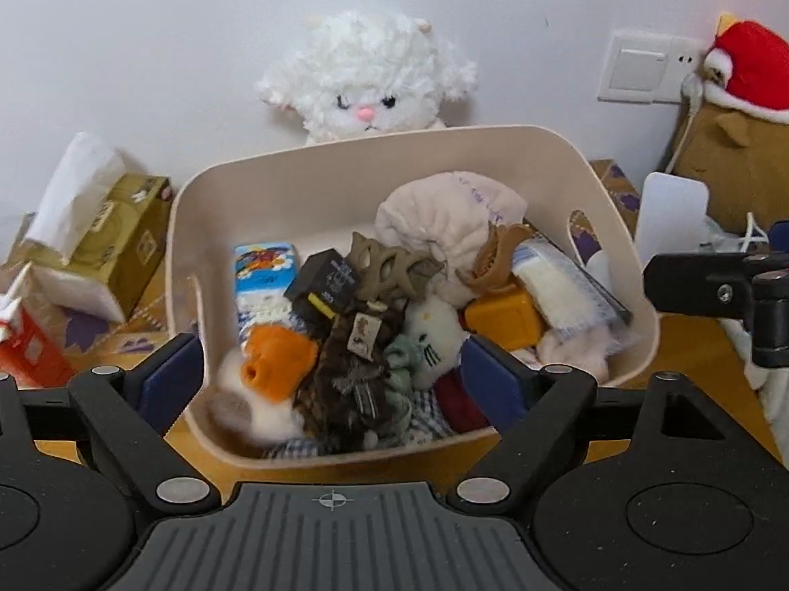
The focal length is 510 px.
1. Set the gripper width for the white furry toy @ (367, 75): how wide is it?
Around 0.090 m
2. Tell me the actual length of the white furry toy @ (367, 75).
Around 0.168 m
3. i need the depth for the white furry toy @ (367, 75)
Around 0.347 m
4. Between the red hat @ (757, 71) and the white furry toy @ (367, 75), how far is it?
Around 0.434 m
